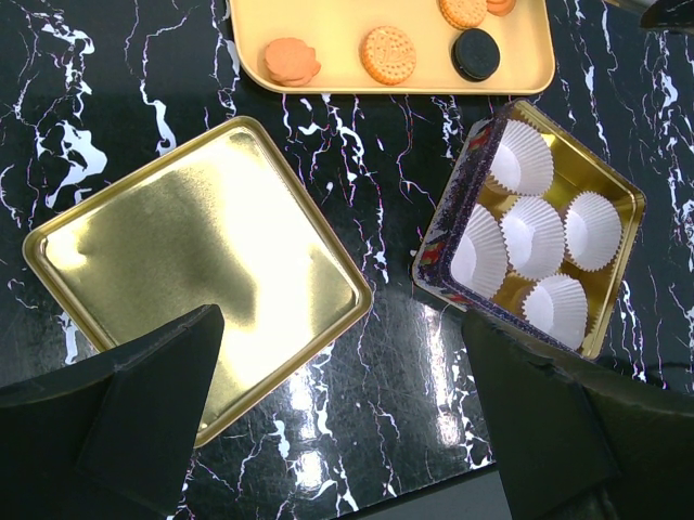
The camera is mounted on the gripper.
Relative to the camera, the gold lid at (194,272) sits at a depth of 29.8 centimetres.
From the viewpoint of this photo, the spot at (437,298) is 36.7 centimetres away.
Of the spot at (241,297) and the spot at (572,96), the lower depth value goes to the spot at (241,297).
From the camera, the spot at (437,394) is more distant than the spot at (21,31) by 8.8 centimetres.
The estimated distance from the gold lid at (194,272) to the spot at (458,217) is 19.9 centimetres.
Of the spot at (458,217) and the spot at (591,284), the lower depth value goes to the spot at (458,217).
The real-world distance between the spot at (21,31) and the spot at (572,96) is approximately 47.6 centimetres.
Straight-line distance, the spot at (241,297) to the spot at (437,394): 18.5 centimetres.
